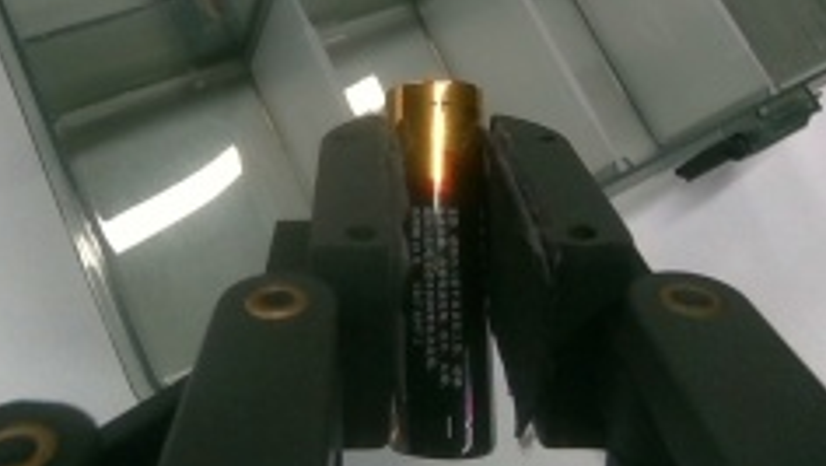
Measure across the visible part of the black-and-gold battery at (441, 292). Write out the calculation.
Real size: about 4.6 cm
Edge pixels: (439, 82), (443, 457)
Apparent size = sqrt((443 - 439)^2 + (457 - 82)^2) = 375 px
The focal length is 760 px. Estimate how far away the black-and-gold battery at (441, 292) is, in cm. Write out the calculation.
Distance = focal length * real size / apparent size = 760 * 4.6 / 375 = 9.3 cm
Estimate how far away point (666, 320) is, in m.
0.067
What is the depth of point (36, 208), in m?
0.157
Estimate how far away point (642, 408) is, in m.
0.068
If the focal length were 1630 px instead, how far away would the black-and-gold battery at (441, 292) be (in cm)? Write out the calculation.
Distance = focal length * real size / apparent size = 1630 * 4.6 / 375 = 20.0 cm
